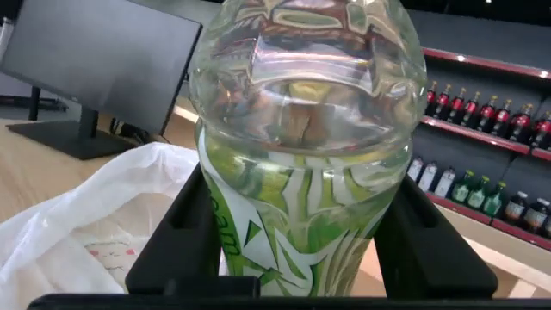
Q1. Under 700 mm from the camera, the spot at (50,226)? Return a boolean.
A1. True

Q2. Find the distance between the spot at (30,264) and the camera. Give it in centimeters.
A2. 31.4 cm.

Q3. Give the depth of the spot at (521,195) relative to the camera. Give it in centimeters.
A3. 145.9 cm.

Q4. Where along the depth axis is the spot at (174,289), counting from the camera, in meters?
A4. 0.060 m.

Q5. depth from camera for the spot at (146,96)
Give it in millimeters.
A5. 675 mm.

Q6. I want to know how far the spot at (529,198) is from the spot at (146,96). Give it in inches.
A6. 73.9 in.

